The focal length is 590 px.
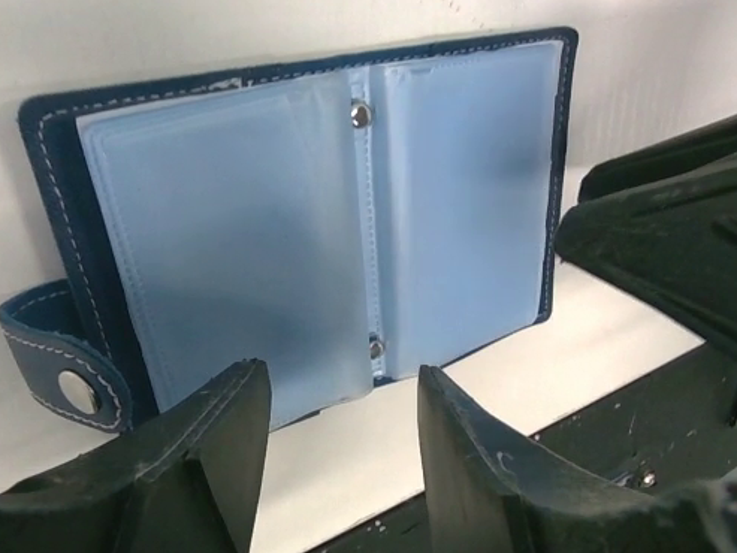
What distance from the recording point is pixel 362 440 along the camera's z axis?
20.3 centimetres

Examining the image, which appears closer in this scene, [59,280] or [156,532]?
[156,532]

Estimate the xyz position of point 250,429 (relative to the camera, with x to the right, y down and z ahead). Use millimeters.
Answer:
(-25, 33, 123)

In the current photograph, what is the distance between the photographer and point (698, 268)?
0.13 m

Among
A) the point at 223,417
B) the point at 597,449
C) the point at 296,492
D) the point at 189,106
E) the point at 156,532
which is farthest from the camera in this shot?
the point at 597,449

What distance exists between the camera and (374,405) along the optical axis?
0.656 feet

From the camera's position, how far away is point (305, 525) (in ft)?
0.67

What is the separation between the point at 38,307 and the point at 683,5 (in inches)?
8.83

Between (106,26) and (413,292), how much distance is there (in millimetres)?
105

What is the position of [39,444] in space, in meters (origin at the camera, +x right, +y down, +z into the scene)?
(-0.082, 0.042, 0.141)

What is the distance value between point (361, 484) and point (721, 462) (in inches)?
12.27

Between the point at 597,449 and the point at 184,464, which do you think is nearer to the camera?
the point at 184,464

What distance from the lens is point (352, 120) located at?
0.15 meters

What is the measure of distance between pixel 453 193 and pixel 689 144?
0.07 meters

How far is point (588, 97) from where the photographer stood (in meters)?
0.20

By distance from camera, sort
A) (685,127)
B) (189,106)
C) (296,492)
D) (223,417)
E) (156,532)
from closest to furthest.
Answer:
(156,532) < (223,417) < (189,106) < (296,492) < (685,127)

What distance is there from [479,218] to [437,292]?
0.03m

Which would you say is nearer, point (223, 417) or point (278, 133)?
point (223, 417)

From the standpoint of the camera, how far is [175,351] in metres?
0.14

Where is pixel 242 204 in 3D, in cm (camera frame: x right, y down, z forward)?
(-3.0, -1.7, 13.8)

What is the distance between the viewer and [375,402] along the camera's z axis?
0.20 m

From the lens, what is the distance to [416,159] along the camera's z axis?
0.16 meters

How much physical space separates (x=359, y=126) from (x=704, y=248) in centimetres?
8.5
